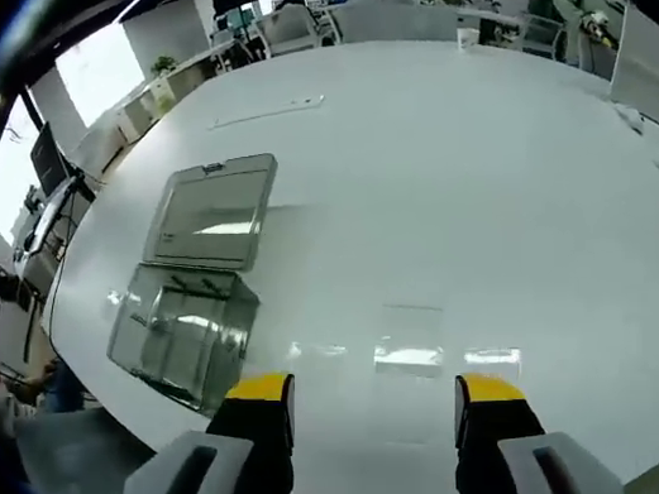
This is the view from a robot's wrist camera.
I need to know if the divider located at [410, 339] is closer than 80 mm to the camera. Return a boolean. False
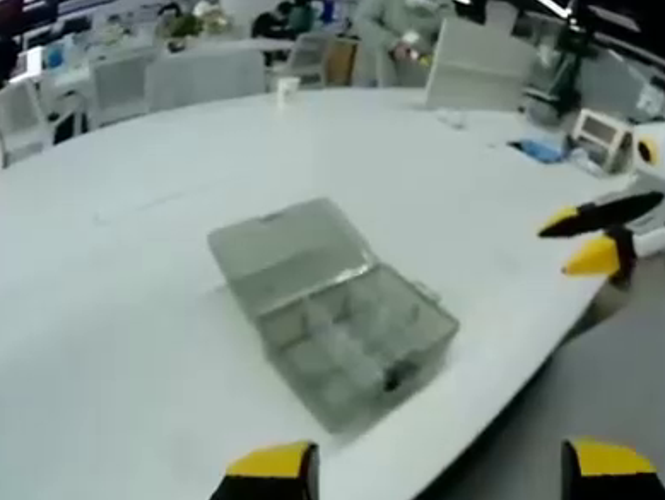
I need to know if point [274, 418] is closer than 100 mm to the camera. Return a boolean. False
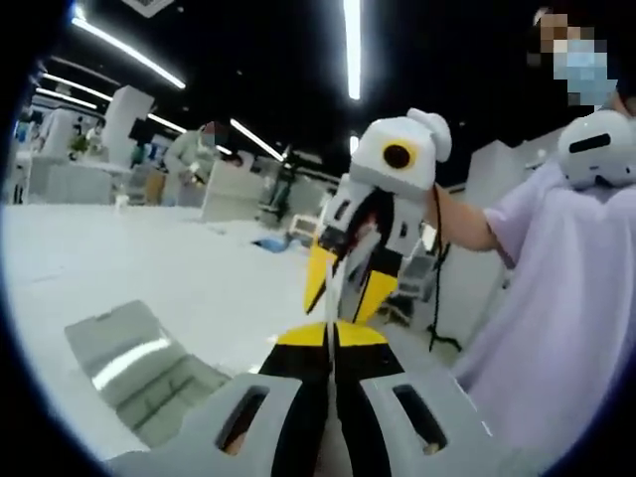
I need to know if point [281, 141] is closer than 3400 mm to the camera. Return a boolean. False
